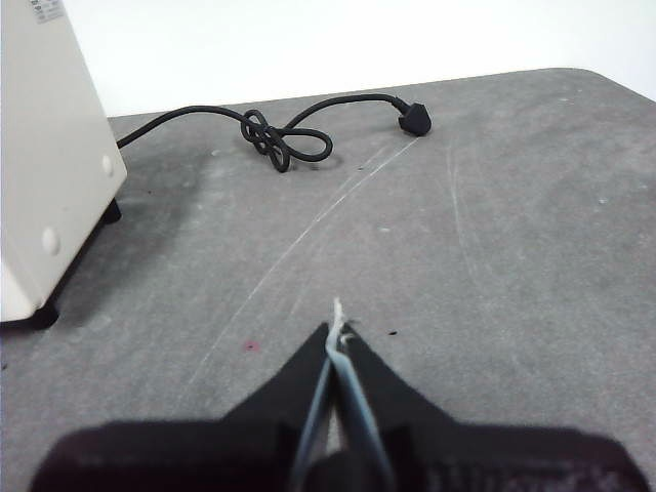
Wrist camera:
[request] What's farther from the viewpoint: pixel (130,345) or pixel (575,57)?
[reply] pixel (575,57)
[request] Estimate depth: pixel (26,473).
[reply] approx. 232 millimeters
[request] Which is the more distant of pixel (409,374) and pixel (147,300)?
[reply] pixel (147,300)
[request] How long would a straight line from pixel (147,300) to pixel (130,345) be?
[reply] approx. 45 millimeters
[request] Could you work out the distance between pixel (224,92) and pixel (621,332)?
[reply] approx. 624 millimeters
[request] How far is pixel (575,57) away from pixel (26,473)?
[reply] approx. 816 millimeters
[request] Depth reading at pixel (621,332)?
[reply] approx. 274 millimeters
